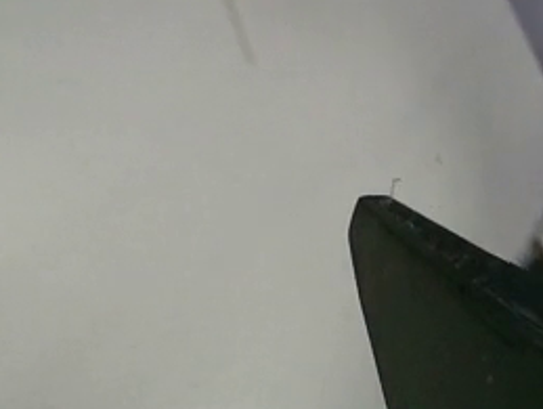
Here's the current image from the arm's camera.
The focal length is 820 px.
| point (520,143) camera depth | 77 cm |
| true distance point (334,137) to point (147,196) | 17 cm |
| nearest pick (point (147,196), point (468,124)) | point (147,196) |
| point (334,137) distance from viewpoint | 59 cm |
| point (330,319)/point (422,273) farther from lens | point (330,319) |
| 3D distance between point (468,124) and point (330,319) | 24 cm |
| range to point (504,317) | 10 cm |
